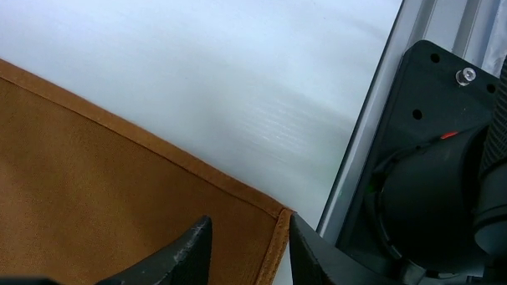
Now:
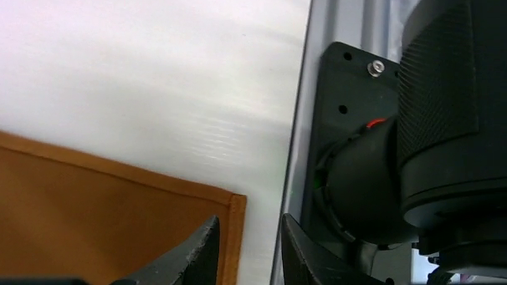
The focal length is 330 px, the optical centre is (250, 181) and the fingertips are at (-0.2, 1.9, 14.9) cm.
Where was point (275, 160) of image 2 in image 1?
[330, 154]
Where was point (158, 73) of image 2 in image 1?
[228, 44]
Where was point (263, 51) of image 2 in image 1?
[342, 38]
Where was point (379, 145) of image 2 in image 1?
[455, 153]
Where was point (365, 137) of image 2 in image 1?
[438, 146]
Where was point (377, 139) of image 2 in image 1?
[454, 147]
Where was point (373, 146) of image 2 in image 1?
[448, 154]
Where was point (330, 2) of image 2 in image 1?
out of view
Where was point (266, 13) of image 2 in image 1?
[354, 0]
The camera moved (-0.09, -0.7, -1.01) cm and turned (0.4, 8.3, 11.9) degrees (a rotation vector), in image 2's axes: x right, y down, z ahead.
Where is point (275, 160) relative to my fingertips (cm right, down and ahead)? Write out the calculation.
In image 1: (330, 154)
Lens distortion: small
Without the rotation = (330, 154) rotated by (-0.4, -8.3, -11.9) degrees = (274, 146)
Disparity in y = 146 - 160 = -14 px
Pixels from centre = 146 - 181 = -35 px
Depth = (focal length * move down - pixels from centre * move ahead) / disparity = (330 * (-0.7) - (-35) * (-1.01)) / (-14) = (-231 - 35.35) / (-14) = -266.35 / (-14) = 19.0 cm
Right of the camera = (x - centre x) * depth / focal length = (275 - 250) * 19.0 / 330 = 1.4 cm
Down from the camera = (y - centre y) * depth / focal length = (160 - 181) * 19.0 / 330 = -1.2 cm
Offset = (right, down, depth) - fingertips = (1.4, -1.2, 19.0) - (-0.2, 1.9, 14.9) = (1.6, -3.1, 4.1) cm
Would closing now pinch that exact spot? no
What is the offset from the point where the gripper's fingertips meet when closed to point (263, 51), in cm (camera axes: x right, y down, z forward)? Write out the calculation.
In image 1: (342, 38)
Lens distortion: small
Without the rotation = (342, 38) rotated by (-0.4, -8.3, -11.9) degrees = (262, 33)
Disparity in y = 33 - 51 = -18 px
Pixels from centre = 33 - 181 = -148 px
Depth = (focal length * move down - pixels from centre * move ahead) / disparity = (330 * (-0.7) - (-148) * (-1.01)) / (-18) = (-231 - 149.48) / (-18) = -380.48 / (-18) = 21.1 cm
Right of the camera = (x - centre x) * depth / focal length = (263 - 250) * 21.1 / 330 = 0.8 cm
Down from the camera = (y - centre y) * depth / focal length = (51 - 181) * 21.1 / 330 = -8.3 cm
Offset = (right, down, depth) - fingertips = (0.8, -8.3, 21.1) - (-0.2, 1.9, 14.9) = (1.0, -10.2, 6.2) cm
Would closing now pinch that exact spot? no
